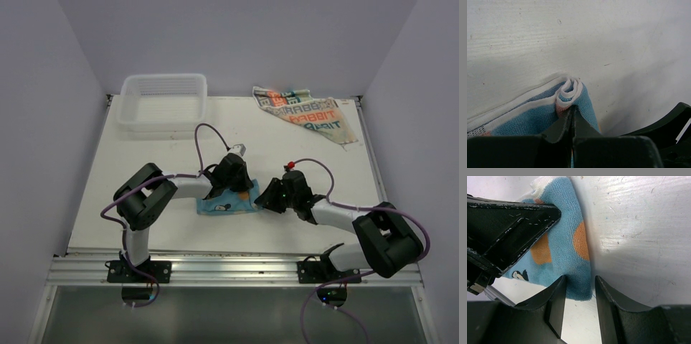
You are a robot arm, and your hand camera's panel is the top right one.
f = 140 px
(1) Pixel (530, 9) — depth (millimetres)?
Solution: ~126 millimetres
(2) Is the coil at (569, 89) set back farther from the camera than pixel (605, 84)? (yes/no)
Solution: no
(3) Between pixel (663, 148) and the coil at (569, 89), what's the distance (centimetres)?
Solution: ~13.8 centimetres
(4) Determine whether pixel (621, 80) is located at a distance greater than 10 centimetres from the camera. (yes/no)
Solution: yes
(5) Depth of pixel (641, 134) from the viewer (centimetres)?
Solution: ~17.3 centimetres
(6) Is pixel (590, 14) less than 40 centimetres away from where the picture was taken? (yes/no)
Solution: yes
